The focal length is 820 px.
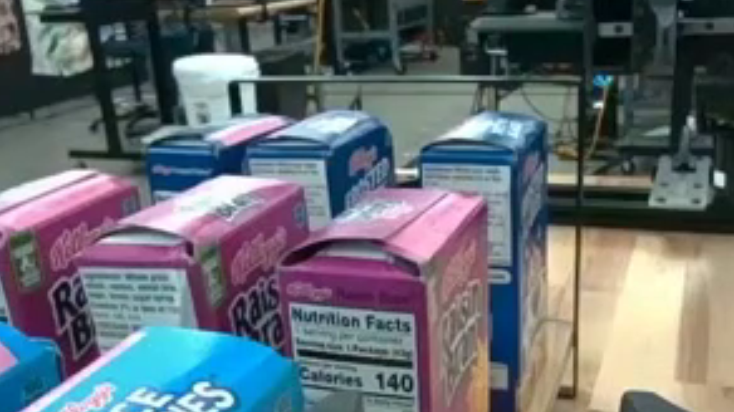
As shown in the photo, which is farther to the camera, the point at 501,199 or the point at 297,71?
the point at 297,71

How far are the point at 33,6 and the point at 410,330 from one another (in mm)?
6617

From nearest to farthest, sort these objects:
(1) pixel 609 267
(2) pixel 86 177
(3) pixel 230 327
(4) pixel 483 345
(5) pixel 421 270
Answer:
(5) pixel 421 270 → (3) pixel 230 327 → (4) pixel 483 345 → (2) pixel 86 177 → (1) pixel 609 267

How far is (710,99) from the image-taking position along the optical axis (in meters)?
0.677

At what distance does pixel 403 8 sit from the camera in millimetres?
6148

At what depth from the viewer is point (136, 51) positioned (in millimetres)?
4960

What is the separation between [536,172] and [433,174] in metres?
0.057

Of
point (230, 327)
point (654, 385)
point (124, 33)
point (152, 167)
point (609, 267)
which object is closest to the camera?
point (230, 327)

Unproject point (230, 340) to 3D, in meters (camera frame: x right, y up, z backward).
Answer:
(-0.028, -0.028, -0.166)

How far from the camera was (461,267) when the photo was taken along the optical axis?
0.243 meters

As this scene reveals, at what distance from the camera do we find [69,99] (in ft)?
21.901

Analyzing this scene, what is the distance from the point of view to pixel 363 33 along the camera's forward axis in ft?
19.905

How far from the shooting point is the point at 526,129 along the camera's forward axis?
1.145ft

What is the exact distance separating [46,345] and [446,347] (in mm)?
107

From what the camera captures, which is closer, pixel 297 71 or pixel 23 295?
pixel 23 295

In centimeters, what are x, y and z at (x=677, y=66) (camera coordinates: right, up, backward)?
(21.6, 9.7, -56.4)

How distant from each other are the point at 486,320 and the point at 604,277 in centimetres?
38.0

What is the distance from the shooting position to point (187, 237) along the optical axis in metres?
0.237

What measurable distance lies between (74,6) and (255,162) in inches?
174.85

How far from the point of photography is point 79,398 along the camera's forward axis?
14.2cm

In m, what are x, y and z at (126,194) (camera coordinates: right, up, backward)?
(-0.090, 0.004, -0.314)

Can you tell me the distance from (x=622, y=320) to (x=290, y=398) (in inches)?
16.99

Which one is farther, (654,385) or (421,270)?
(654,385)
